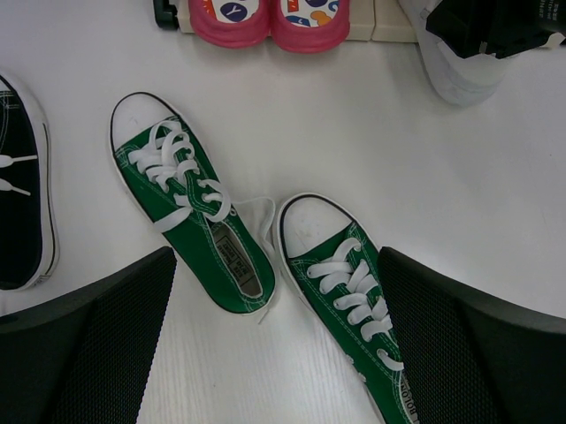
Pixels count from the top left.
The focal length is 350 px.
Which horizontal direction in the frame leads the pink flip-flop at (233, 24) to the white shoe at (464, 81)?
right
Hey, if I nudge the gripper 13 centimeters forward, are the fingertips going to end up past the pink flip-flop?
no
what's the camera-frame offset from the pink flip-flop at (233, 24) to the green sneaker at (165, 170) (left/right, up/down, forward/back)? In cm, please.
left 5.3 centimeters, down 15.0 centimeters, back 3.8 centimeters
